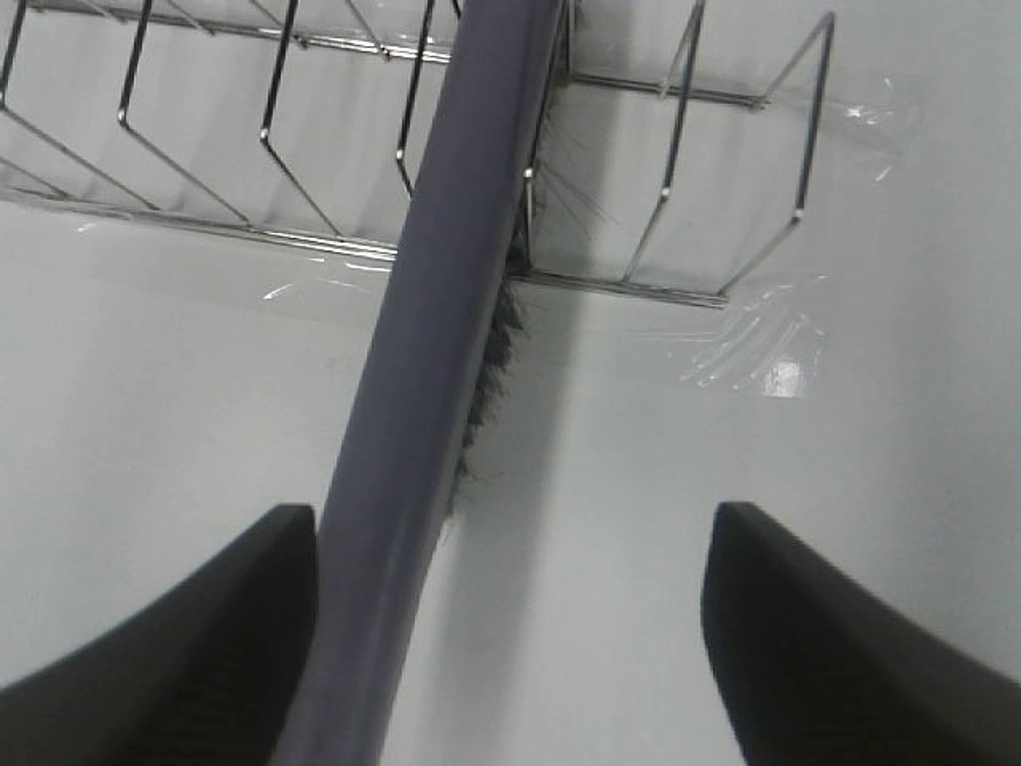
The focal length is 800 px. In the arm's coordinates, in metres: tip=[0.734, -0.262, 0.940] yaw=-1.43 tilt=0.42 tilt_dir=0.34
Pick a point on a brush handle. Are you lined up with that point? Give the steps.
Brush handle: pixel (433, 401)
Where the gripper would land: (540, 461)
Error right in the picture ≈ -0.027 m
Error up in the picture ≈ 0.024 m
Picture right, in the arm's axes = (cos(yaw), sin(yaw)) = (cos(-1.43), sin(-1.43)) = (0.140, -0.990)
Picture up, in the arm's axes = (-sin(yaw), cos(yaw)) = (0.990, 0.140)
Move = error right × picture right + error up × picture up = -0.027 × (0.140, -0.990) + 0.024 × (0.990, 0.140) = (0.020, 0.030) m
Target = tip + move = (0.734, -0.262) + (0.020, 0.030) = (0.754, -0.232) m
Distance to move = √(0.020² + 0.030²) = 0.036 m
Lined up (within 0.02 m)? 0.036 ≥ 0.02, so no
